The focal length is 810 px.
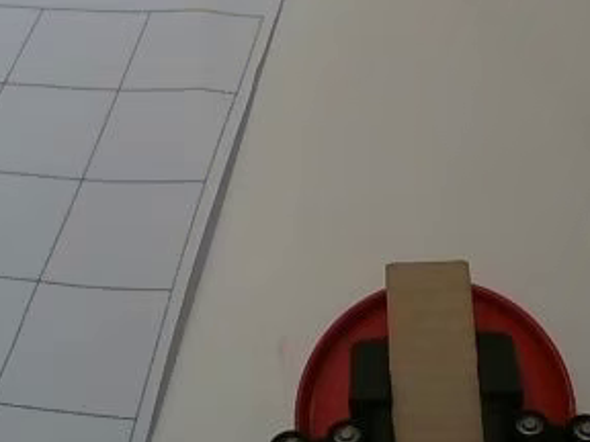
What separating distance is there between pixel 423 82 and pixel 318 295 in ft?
0.24

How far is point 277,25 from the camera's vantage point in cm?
25.9

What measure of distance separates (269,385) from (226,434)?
1.5cm

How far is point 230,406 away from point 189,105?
0.09 meters

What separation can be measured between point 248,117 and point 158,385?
0.08m

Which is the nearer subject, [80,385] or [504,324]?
[504,324]

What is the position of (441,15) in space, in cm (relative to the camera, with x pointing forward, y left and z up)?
(24.9, -4.6, 6.5)

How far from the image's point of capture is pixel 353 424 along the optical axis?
6.24 inches

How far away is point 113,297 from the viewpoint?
22.3cm

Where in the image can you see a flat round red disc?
(334,361)

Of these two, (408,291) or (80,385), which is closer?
(408,291)

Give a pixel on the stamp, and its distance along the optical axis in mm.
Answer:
[435,383], 161 mm

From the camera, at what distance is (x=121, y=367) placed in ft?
0.70

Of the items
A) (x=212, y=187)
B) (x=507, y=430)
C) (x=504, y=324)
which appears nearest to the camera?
(x=507, y=430)

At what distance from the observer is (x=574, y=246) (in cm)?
20.6

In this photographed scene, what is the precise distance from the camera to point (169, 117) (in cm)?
24.9

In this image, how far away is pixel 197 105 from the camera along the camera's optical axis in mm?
249

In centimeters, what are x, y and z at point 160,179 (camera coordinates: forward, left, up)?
(23.9, 3.8, 1.2)

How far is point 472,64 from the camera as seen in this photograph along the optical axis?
0.783 feet
